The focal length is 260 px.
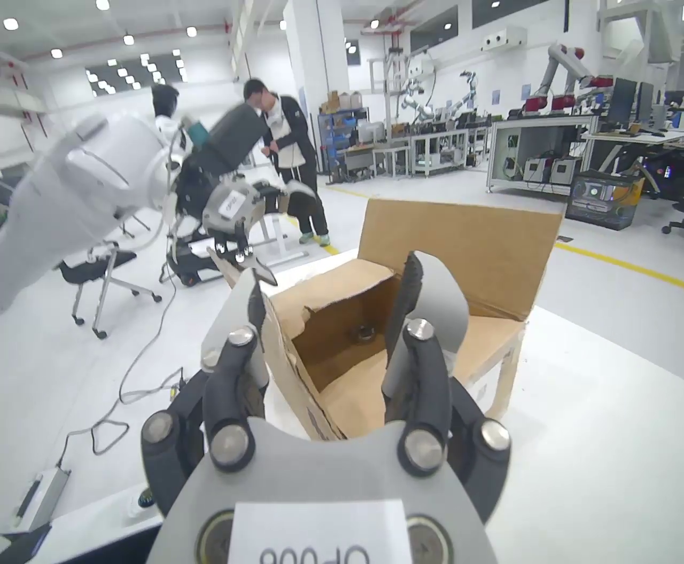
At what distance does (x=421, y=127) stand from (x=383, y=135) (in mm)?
996

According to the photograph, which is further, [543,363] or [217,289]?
[217,289]

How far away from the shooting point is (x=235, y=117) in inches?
8.75

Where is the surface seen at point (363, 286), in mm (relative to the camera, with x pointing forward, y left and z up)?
(413, -48, -19)

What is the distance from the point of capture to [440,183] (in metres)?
4.30

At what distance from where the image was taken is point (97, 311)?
1636 mm

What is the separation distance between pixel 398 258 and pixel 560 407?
1.055ft

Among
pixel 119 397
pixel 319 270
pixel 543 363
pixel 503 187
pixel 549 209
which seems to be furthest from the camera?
pixel 503 187

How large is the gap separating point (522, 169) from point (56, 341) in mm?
4937

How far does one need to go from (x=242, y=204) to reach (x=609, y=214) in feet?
10.15

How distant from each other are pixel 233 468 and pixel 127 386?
5.625 ft

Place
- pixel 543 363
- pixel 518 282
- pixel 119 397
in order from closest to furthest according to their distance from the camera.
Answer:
pixel 518 282 → pixel 543 363 → pixel 119 397

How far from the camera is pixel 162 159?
292 mm

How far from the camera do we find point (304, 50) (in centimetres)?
534.5

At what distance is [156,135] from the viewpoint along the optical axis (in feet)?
1.01

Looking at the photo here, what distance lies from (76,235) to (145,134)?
171mm

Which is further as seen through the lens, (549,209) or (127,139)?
(549,209)

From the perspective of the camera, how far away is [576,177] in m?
2.24

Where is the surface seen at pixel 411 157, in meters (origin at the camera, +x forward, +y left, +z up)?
(5.072, -1.576, 2.358)

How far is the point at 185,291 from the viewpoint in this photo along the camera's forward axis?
2.13 meters

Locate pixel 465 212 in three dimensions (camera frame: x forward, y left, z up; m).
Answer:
(0.332, -0.175, 0.082)

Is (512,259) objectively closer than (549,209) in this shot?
Yes

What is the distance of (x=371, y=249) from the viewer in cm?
48.9
